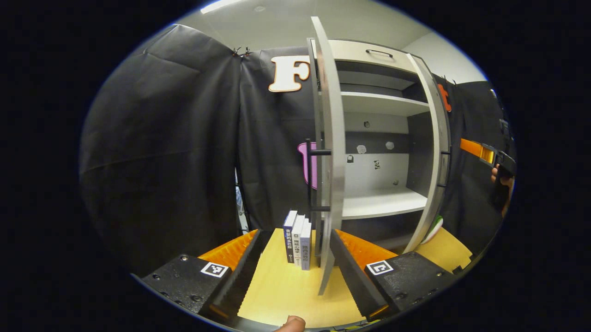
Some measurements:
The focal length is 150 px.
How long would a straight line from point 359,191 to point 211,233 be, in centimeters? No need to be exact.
72 centimeters

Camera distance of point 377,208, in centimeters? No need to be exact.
47 centimeters

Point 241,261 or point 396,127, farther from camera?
Point 396,127

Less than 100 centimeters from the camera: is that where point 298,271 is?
Yes

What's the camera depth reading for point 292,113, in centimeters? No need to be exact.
73 centimeters

